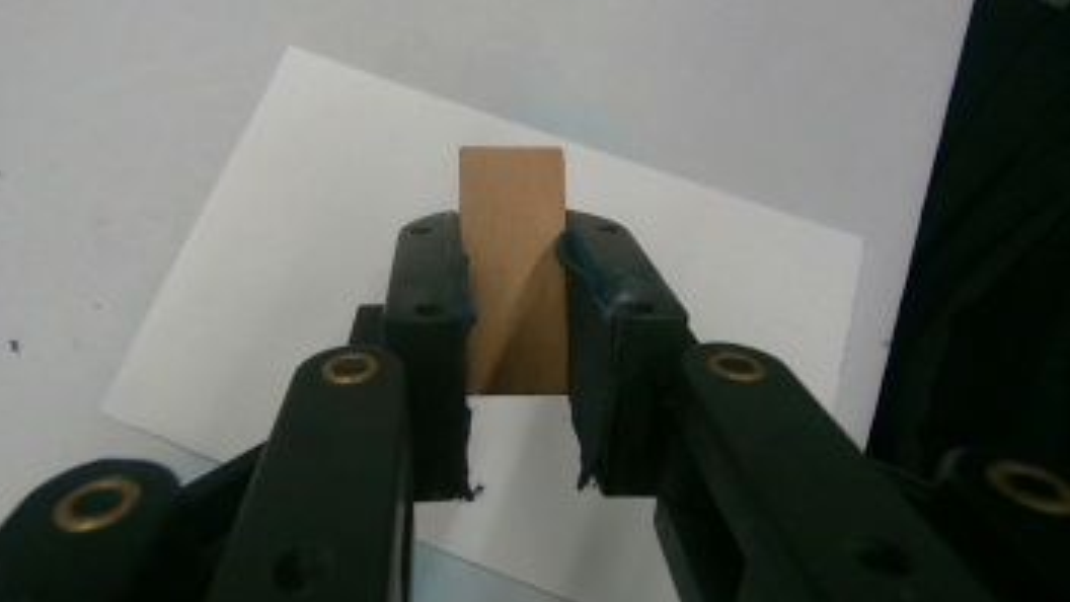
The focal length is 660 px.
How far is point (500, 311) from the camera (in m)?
0.103
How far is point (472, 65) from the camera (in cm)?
16.6
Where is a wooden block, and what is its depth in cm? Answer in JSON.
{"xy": [515, 269], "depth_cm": 10.4}
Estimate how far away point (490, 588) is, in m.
0.134
